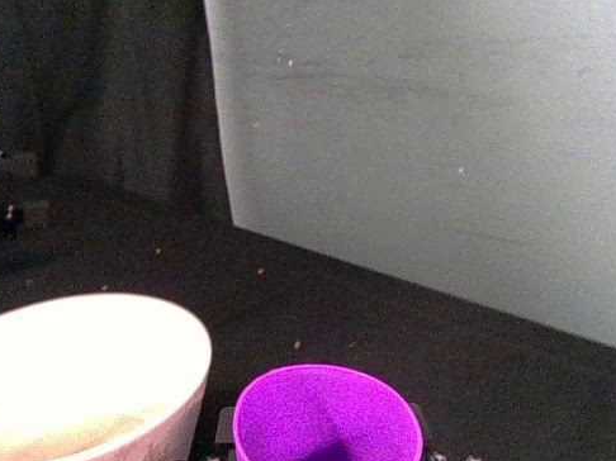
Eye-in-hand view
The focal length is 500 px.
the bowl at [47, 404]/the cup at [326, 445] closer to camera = The cup.
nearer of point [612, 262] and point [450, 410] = Point [450, 410].
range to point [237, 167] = 40.7 inches.
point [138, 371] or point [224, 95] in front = Point [138, 371].
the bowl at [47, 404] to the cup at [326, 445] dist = 7.4 inches.
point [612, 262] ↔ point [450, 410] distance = 17.4 inches.
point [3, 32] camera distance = 30.0 inches.
